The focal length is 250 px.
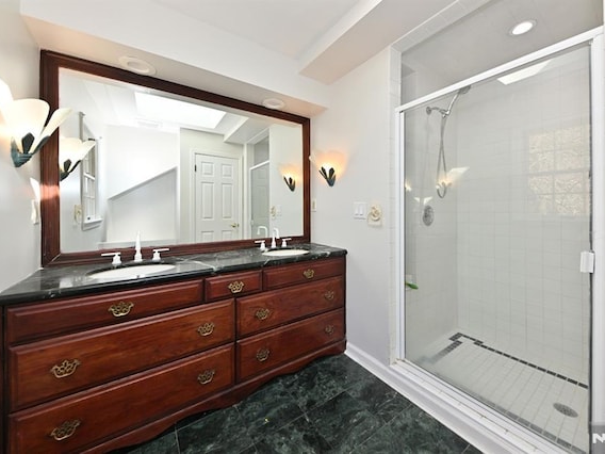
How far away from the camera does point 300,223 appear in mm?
2618

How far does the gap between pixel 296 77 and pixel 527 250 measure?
7.82ft

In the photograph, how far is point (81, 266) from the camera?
1681 mm

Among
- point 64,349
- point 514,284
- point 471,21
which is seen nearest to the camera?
point 64,349

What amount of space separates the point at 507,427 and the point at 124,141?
9.66ft

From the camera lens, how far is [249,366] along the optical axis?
5.48 ft

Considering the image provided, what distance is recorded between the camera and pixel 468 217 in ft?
7.23

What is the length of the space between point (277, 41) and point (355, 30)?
626 mm

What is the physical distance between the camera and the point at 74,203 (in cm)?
175

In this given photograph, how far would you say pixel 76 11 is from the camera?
1.43m

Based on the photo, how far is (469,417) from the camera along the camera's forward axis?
133cm

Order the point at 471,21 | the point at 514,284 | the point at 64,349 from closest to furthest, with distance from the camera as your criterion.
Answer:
the point at 64,349
the point at 471,21
the point at 514,284

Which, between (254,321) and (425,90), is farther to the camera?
(425,90)

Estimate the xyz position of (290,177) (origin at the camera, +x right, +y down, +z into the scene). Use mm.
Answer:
(-111, -502, 2585)

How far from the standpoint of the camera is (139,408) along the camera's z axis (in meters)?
1.34

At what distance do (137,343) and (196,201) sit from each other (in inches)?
45.1

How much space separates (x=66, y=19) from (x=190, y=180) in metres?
1.06

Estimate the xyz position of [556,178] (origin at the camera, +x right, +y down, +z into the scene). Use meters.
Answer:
(1.82, -0.35, 1.71)

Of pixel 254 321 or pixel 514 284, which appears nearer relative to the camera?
pixel 254 321

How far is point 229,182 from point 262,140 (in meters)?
0.53

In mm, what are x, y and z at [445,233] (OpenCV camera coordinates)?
(1315, 63, 2242)

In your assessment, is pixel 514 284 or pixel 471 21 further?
pixel 514 284

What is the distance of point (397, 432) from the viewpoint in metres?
1.37
